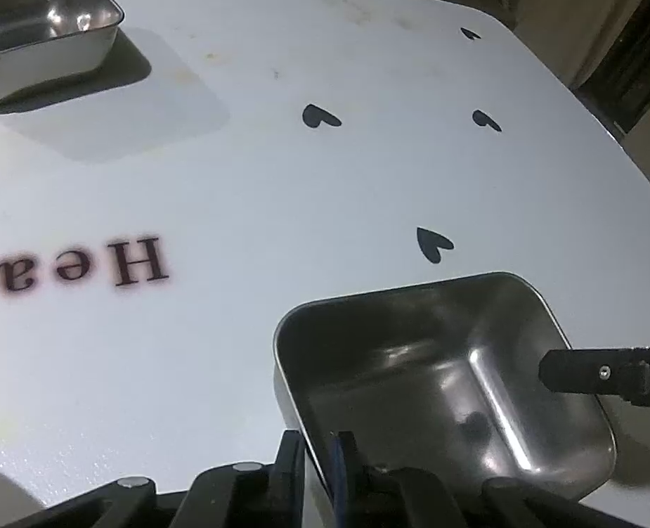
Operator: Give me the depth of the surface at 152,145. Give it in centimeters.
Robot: 28.1 cm.
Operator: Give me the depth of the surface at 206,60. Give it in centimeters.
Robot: 35.0 cm.
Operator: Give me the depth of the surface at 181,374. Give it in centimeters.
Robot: 20.7 cm.
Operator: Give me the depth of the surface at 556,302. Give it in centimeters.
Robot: 31.0 cm.
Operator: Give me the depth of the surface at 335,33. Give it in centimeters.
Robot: 43.2 cm.
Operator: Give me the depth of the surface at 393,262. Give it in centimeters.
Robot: 28.3 cm.
